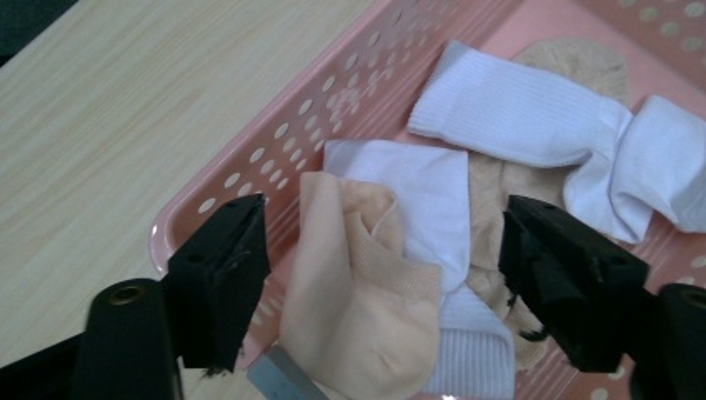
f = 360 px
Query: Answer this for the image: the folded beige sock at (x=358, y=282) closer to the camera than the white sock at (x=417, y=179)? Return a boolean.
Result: True
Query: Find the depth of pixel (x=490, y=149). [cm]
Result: 20 centimetres.
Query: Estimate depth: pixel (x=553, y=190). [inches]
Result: 8 inches.
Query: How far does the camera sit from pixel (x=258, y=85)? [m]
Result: 0.24 metres.
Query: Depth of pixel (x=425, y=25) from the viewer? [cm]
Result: 21 centimetres.
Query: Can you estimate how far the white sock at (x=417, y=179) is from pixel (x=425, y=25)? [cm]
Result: 9 centimetres.
